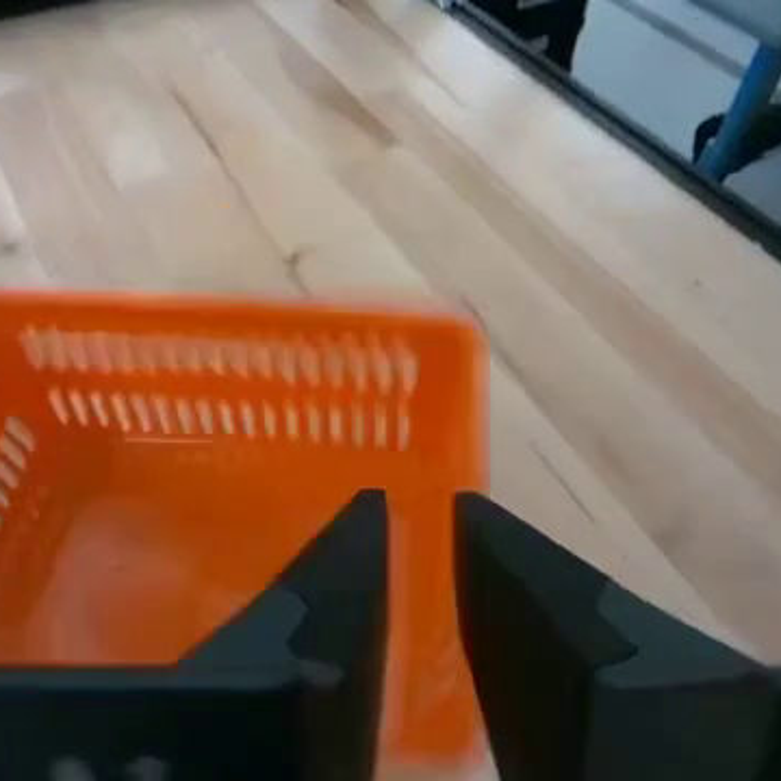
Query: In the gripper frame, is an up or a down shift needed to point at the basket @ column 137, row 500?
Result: down
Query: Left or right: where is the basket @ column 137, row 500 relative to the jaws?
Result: left
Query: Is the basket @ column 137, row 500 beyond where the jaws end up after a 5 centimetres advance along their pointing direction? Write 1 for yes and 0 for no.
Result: 1
